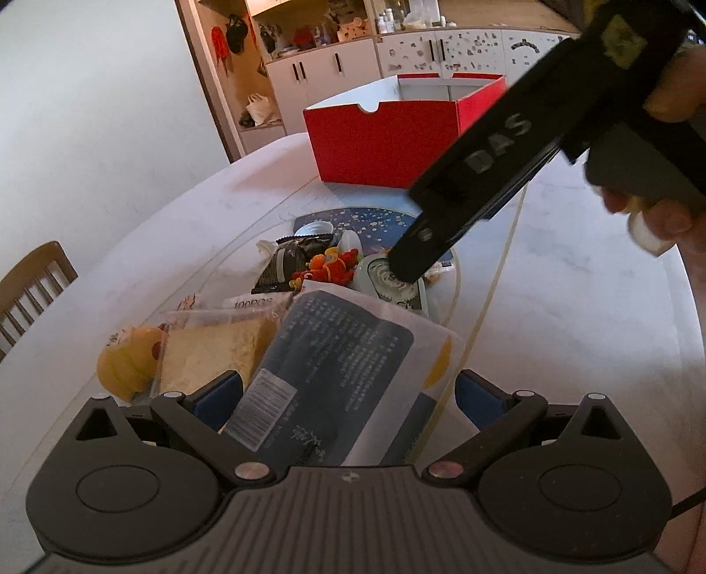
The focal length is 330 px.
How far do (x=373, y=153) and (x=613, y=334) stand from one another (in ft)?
1.019

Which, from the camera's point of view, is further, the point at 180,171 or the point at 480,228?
the point at 180,171

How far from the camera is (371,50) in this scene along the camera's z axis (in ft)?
5.574

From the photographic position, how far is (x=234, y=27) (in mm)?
2165

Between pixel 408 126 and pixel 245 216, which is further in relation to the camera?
pixel 245 216

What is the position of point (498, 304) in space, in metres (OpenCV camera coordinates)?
(0.105, 0.007, 0.217)

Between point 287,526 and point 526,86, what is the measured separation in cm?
12.2

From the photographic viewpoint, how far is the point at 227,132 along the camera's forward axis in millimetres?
2765

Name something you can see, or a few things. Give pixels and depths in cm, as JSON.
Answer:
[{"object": "blue-labelled packet", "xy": [344, 375], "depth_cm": 13.7}]

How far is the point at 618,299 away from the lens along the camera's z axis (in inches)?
7.47

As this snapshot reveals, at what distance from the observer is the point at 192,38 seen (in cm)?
208.9

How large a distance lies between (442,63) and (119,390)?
2.103 meters

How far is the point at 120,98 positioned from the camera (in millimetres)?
819

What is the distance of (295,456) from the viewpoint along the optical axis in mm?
119

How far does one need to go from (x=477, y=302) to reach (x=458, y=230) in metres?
0.126

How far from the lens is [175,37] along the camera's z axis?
2.920ft

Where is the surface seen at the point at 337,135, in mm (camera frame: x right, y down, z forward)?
(-15, -193, 372)

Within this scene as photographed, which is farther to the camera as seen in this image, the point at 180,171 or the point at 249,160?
the point at 180,171
